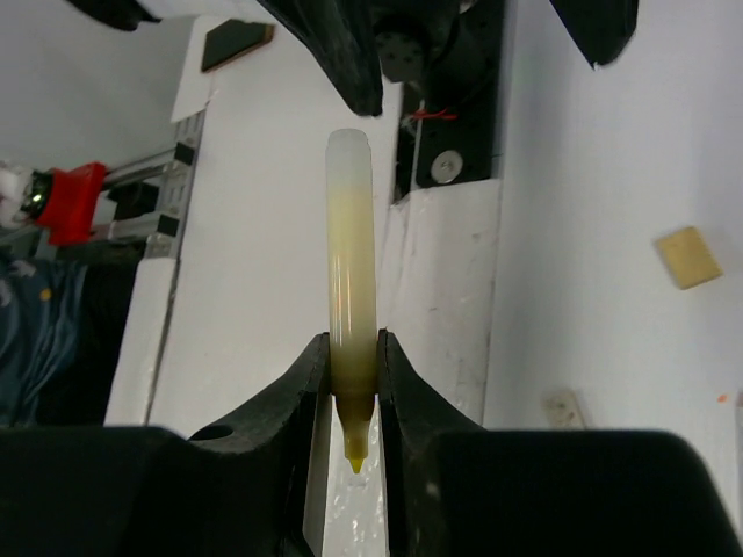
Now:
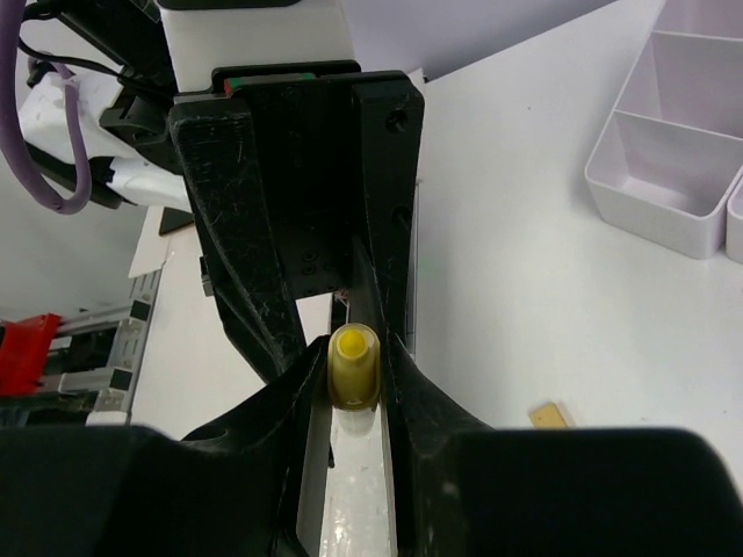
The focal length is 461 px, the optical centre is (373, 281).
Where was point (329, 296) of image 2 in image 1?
[395, 122]
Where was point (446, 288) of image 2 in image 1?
[550, 97]
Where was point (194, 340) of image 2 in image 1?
[241, 182]
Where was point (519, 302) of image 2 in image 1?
[656, 106]
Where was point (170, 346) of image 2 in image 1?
[216, 190]
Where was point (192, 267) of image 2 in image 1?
[236, 104]
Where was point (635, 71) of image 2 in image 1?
out of view
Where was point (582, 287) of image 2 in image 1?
out of view
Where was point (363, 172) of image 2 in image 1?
moved
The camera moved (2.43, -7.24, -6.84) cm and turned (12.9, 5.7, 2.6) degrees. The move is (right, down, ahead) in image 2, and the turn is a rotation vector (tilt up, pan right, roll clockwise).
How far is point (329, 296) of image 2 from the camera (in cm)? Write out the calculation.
Same point in image 1: (395, 122)
Lens distortion: small
Corrected for the turn = (395, 122) rotated by (-12.9, -5.7, -2.6) degrees = (344, 232)
Parallax in y = 232 - 296 = -64 px
Pixels from centre = 232 - 281 = -49 px
Depth = (focal length × move down - pixels from centre × move ahead) / parallax = (461 × (-7.24) - (-49) × (-6.84)) / (-64) = (-3337.64 - 335.16) / (-64) = -3672.8 / (-64) = 57.4 cm
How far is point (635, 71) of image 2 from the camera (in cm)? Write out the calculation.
Same point in image 1: out of view, so can't triangulate
Estimated depth ≈ 32.2 cm
